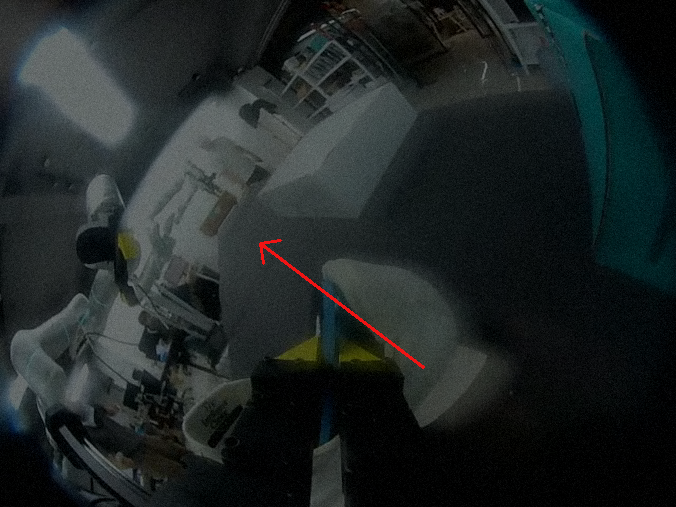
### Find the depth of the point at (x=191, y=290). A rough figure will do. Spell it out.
three hundred thirteen centimetres

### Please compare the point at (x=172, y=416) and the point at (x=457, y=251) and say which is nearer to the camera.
the point at (x=457, y=251)

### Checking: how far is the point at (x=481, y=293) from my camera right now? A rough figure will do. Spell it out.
fifteen centimetres

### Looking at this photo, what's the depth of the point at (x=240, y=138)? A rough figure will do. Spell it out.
three hundred eighty-six centimetres

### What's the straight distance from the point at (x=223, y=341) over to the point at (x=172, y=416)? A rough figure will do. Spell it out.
two hundred eighty-eight centimetres

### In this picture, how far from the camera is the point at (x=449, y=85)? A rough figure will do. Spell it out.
one hundred ninety-four centimetres

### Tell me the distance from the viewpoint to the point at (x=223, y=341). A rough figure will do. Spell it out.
one hundred sixty-six centimetres

